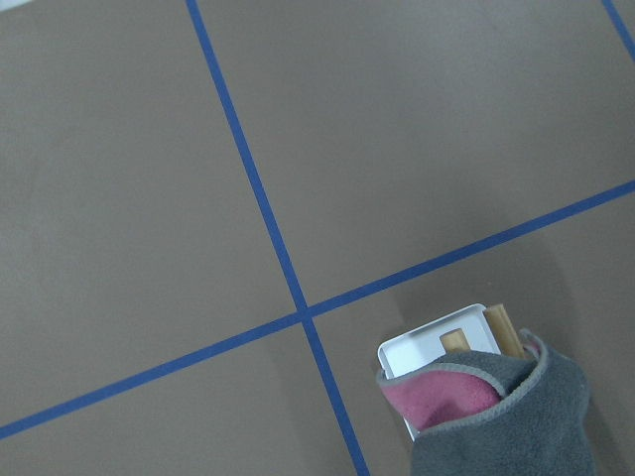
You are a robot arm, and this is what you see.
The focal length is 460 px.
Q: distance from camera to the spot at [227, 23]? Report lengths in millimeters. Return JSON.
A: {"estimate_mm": 469}
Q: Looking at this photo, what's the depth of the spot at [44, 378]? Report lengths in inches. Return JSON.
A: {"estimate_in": 16.0}
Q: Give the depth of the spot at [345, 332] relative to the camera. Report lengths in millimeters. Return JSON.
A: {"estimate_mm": 411}
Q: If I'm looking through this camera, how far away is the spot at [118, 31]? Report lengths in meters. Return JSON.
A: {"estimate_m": 0.467}
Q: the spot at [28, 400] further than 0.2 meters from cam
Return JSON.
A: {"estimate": true}
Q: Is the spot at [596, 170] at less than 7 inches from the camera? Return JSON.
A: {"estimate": false}
